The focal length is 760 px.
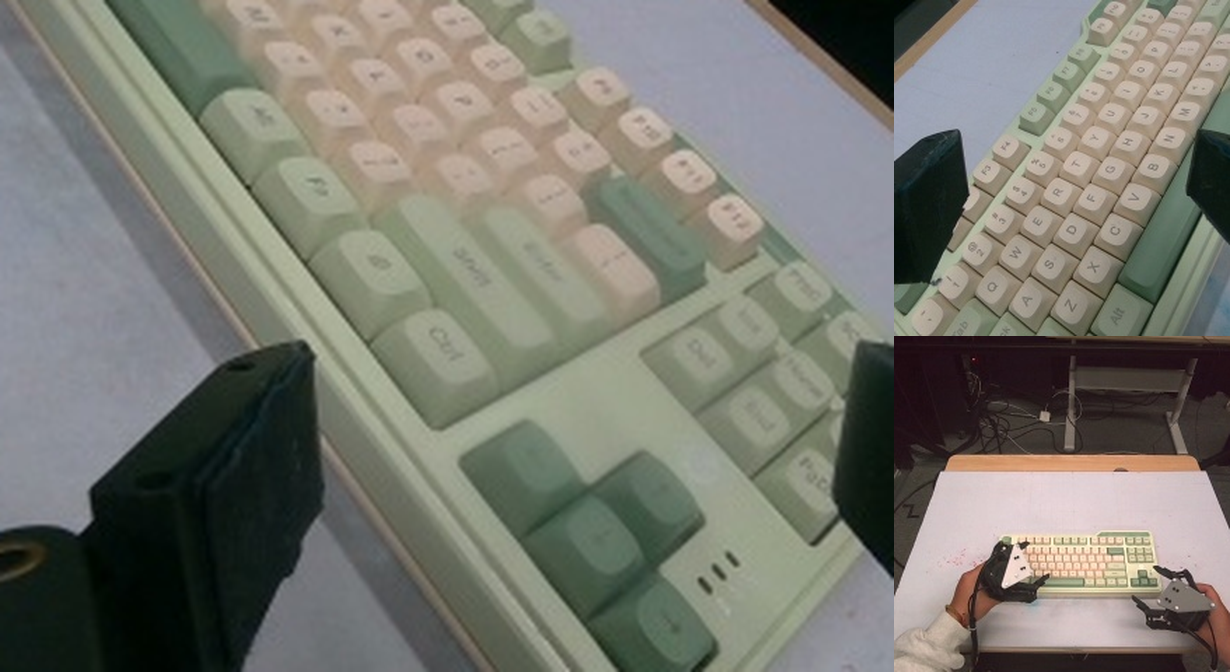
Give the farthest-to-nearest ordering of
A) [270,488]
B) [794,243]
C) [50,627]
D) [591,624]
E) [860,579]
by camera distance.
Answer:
[794,243] > [860,579] > [591,624] > [270,488] > [50,627]

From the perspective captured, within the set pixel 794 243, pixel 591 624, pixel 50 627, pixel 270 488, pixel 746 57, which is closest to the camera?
pixel 50 627

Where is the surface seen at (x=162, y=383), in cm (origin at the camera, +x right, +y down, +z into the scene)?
(-5.7, 1.0, 16.0)

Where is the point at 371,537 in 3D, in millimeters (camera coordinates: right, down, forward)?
(-15, 41, 153)

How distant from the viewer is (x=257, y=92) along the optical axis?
183 mm

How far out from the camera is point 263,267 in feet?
0.534

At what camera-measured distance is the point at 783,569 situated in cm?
15.2

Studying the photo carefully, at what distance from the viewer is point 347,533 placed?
0.152 m

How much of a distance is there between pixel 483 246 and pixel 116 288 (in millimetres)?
81

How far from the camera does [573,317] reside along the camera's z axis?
16.9 cm

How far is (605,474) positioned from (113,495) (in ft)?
0.350

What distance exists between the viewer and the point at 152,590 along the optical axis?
68 mm

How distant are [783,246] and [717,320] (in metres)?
0.058

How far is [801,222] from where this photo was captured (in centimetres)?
30.2

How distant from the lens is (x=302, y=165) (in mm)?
172

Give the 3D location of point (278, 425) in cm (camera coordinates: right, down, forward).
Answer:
(-1.9, 1.0, 8.6)

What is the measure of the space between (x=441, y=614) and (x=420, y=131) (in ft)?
0.377

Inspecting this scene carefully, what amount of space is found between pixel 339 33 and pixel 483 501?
0.134 meters

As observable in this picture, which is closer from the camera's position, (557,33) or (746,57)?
(557,33)

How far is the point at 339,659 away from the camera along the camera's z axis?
136 millimetres

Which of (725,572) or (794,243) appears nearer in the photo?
(725,572)

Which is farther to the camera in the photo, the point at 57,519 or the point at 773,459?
the point at 773,459
